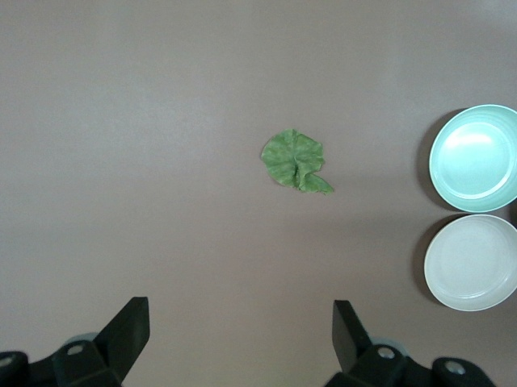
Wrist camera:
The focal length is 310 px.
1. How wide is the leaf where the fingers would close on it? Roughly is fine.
0.11 metres.
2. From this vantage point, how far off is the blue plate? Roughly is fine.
0.59 metres.
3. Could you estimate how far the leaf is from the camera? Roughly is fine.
0.59 metres.
